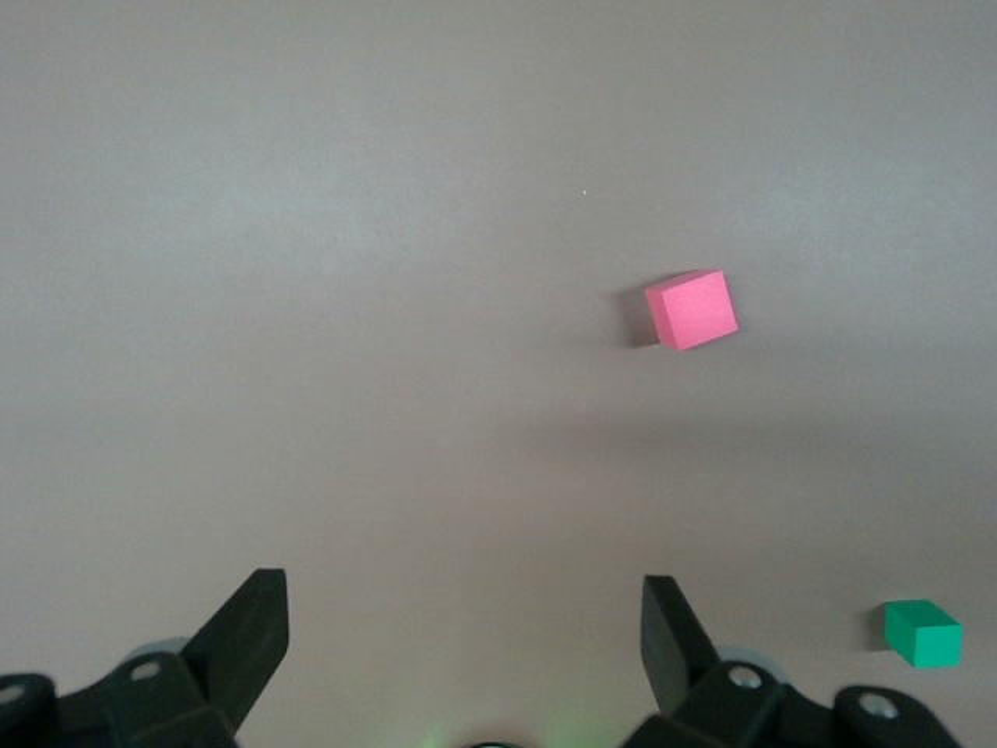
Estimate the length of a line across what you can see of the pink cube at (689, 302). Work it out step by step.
Actual span ≈ 6.4 cm
Edges: (681, 276), (702, 341)
Apparent span = √((702 - 681)² + (341 - 276)²) = 68 px
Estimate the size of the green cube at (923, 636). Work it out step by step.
Actual span ≈ 7.2 cm
Edges: (923, 600), (923, 667)
Apparent span = 667 - 600 = 67 px
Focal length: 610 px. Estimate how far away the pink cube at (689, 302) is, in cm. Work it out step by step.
Depth = focal length × actual span / apparent span = 610 × 6.4 / 68 = 57.4 cm
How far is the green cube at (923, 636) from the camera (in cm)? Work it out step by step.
Depth = focal length × actual span / apparent span = 610 × 7.2 / 67 = 65.6 cm
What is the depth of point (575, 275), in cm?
61.1
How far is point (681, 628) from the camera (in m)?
0.123
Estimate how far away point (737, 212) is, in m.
0.603
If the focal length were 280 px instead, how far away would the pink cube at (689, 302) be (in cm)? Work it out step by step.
Depth = focal length × actual span / apparent span = 280 × 6.4 / 68 = 26.4 cm
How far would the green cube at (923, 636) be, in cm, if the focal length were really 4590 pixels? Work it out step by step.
Depth = focal length × actual span / apparent span = 4590 × 7.2 / 67 = 493.3 cm
